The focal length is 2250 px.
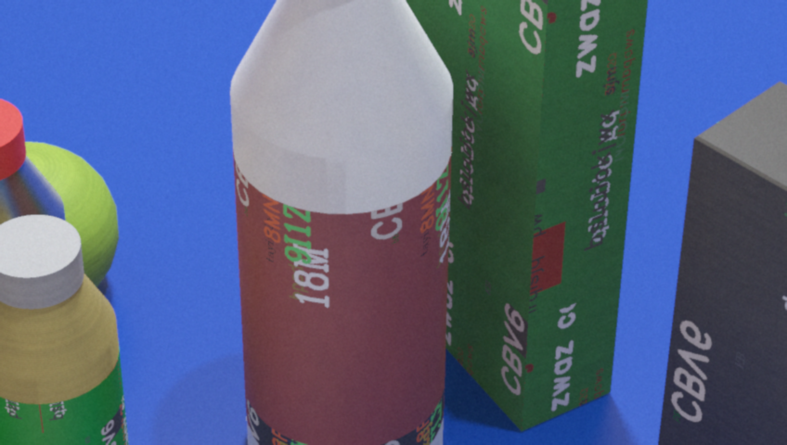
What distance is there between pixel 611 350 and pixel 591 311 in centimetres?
2.6

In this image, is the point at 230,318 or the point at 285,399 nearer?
the point at 285,399

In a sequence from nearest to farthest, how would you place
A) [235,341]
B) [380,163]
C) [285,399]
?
[380,163], [285,399], [235,341]

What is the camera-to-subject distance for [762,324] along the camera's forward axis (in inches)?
26.16

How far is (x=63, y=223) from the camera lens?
707 mm

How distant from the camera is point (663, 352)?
0.83 m

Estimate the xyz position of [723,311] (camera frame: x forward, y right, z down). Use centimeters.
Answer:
(67.5, 9.9, 2.7)

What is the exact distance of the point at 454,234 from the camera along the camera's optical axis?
2.589ft

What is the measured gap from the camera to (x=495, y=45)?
716 mm

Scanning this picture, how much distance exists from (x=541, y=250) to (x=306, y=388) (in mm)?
90

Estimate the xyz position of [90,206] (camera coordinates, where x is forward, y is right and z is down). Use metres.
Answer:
(0.813, -0.110, -0.006)

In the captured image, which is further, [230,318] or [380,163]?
[230,318]

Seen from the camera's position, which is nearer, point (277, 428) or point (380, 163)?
point (380, 163)

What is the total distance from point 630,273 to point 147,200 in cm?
19.4

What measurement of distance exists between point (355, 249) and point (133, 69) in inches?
11.67

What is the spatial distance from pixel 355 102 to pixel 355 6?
2.9 centimetres

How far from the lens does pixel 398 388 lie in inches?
29.05

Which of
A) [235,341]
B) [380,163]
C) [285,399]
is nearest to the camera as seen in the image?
[380,163]

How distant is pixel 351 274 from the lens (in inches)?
27.52

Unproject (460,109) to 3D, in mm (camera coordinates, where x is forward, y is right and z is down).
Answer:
(752, 23, -38)

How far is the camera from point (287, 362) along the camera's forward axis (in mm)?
730

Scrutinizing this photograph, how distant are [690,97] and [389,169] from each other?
0.993 ft

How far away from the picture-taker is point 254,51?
682mm
